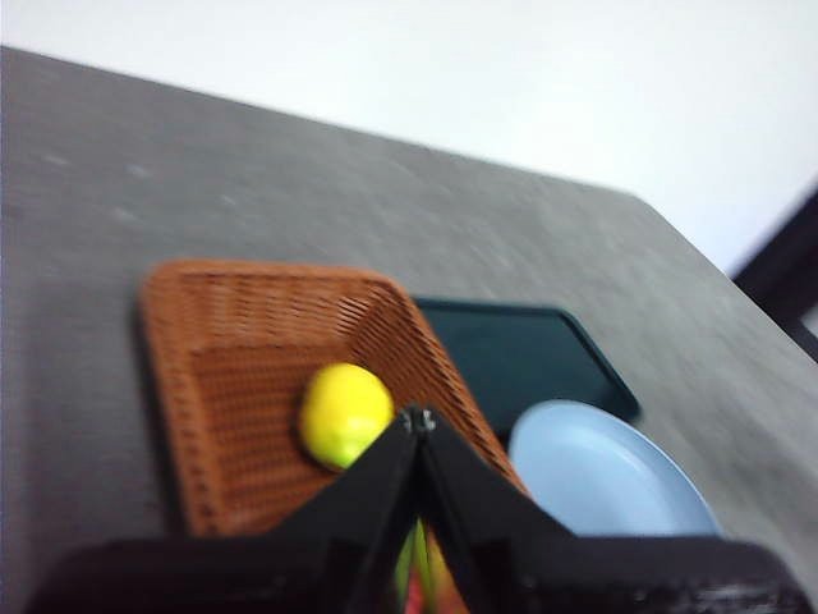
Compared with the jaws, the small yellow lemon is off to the left.
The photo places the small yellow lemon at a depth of 347 millimeters.
